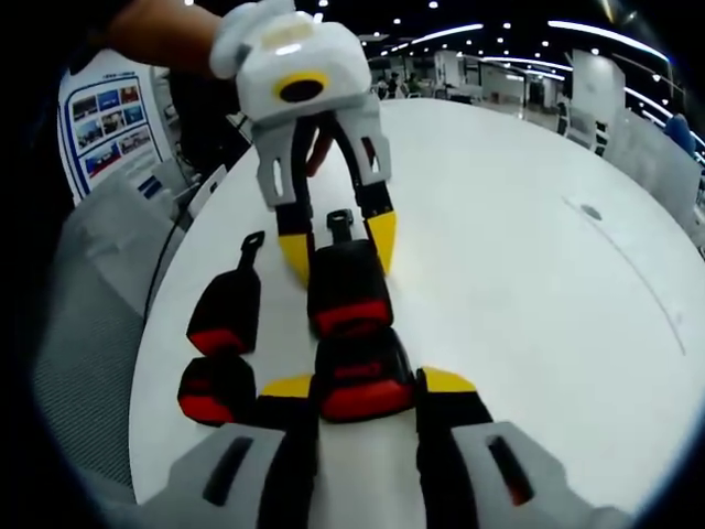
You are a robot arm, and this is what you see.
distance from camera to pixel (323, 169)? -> Maybe 37.3 centimetres.
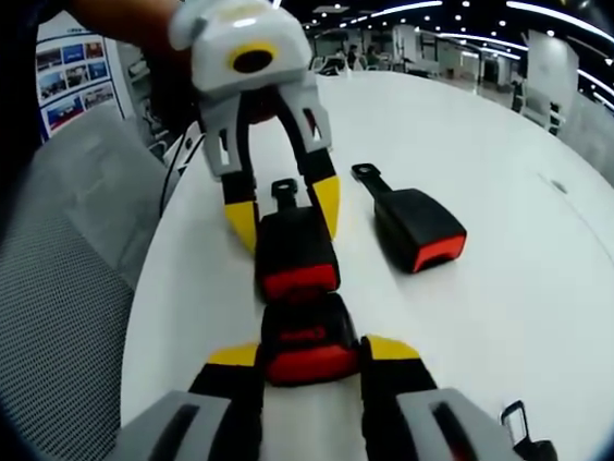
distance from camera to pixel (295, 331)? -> Maybe 10.6 centimetres.
